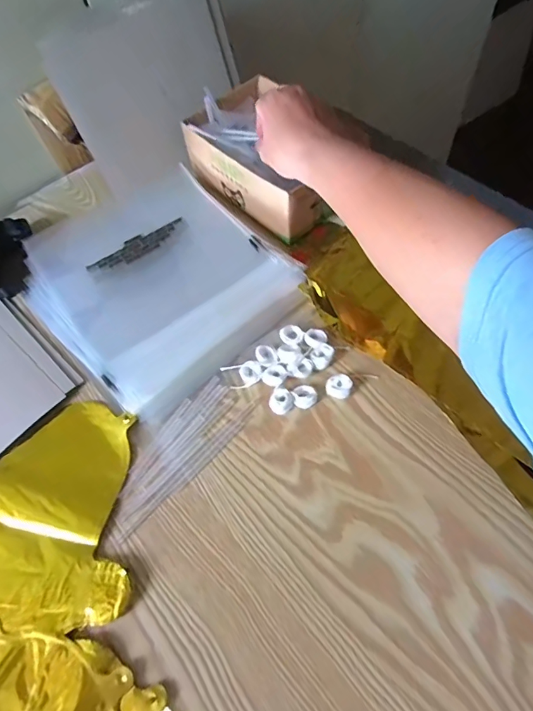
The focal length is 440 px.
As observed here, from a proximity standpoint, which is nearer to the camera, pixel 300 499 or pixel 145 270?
pixel 300 499

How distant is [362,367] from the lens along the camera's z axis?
1.326 feet

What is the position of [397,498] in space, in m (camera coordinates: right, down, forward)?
(0.103, 0.112, 0.344)

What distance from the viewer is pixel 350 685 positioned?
28.9cm

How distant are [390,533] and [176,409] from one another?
0.669 ft

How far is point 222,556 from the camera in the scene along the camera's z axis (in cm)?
33.4

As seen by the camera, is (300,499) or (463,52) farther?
(463,52)

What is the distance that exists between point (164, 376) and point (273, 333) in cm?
11.1

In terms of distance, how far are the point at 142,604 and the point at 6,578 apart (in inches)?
4.28

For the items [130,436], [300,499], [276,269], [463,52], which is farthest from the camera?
[463,52]

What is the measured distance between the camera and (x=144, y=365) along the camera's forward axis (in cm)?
40.8

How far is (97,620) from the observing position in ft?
1.034

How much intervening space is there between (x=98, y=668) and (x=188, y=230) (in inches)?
15.59

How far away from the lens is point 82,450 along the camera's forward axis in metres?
0.379

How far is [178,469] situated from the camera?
36.9 cm

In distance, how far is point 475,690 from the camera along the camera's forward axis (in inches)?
11.13

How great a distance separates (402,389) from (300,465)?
0.376ft

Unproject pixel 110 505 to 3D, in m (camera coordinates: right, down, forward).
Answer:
(-0.128, 0.123, 0.357)

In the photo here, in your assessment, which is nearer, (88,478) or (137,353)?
(88,478)

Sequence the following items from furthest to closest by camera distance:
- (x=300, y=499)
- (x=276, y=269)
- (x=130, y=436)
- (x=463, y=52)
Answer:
(x=463, y=52) > (x=276, y=269) > (x=130, y=436) > (x=300, y=499)

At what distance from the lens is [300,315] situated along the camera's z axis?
0.430 meters

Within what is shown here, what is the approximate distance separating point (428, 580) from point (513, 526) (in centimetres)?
7.8

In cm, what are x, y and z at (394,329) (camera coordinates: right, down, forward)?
(12.1, -2.4, 41.3)
